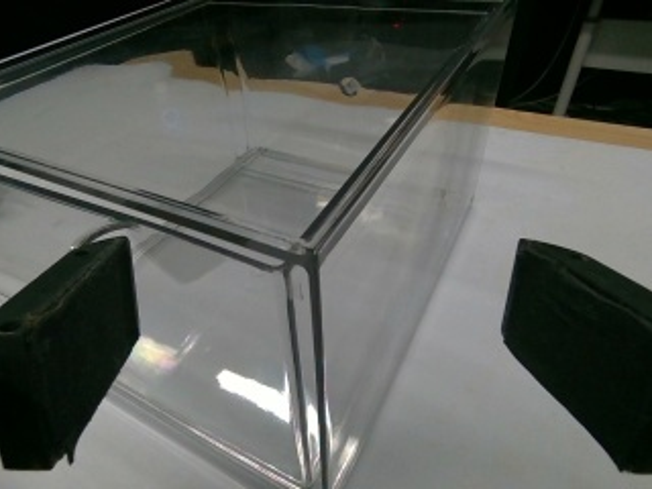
What's the depth of point (532, 282) in this frame? Tell me briefly.
Around 0.090m.
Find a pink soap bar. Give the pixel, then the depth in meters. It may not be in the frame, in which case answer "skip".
skip
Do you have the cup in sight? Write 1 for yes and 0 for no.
0
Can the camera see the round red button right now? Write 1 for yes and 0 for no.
0
Find the box. Give the pixel, then the depth in meters. It may not be in the frame, in which case answer "skip".
(308, 276), 0.062m
